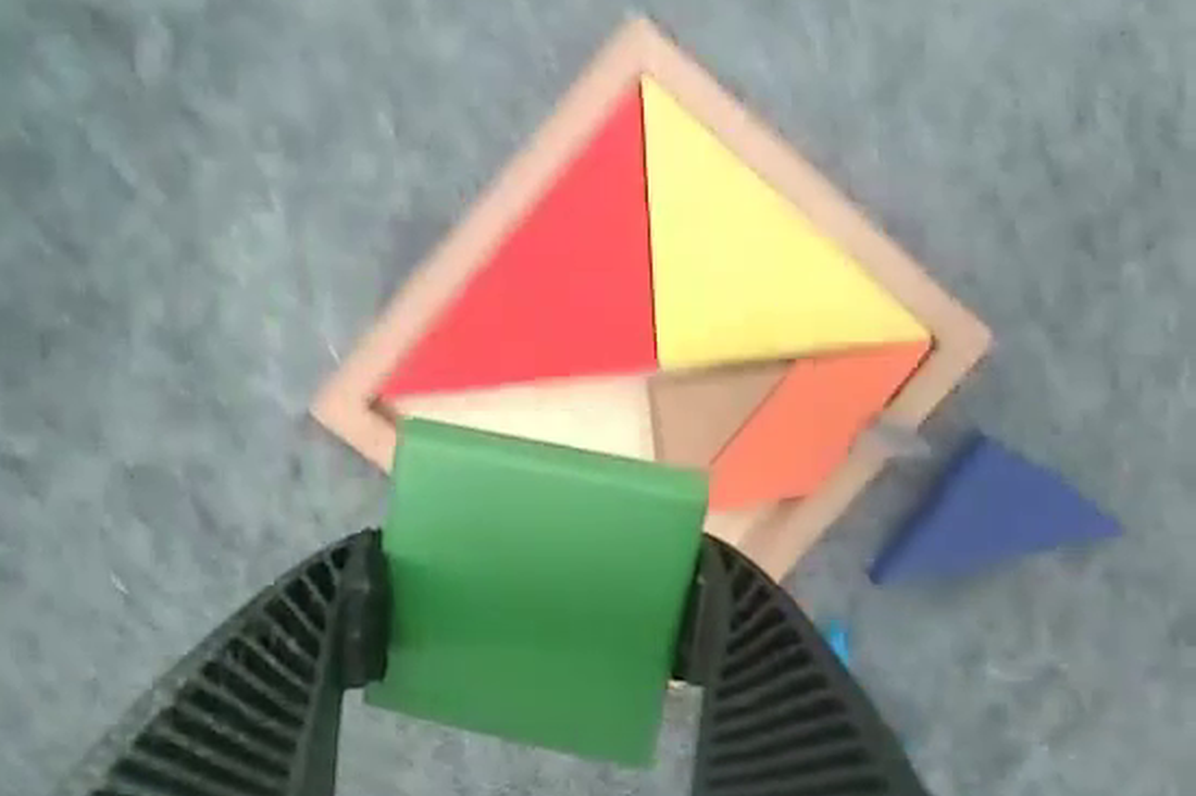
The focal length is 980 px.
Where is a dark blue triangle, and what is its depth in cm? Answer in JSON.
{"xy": [988, 512], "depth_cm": 26.6}
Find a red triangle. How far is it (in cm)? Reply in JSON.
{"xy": [544, 292], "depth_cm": 24.6}
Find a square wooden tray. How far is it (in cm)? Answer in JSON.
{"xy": [349, 405], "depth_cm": 24.9}
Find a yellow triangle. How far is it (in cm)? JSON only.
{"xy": [742, 246], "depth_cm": 24.7}
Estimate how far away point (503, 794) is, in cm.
27.3
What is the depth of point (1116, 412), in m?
0.269
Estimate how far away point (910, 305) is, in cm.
25.2
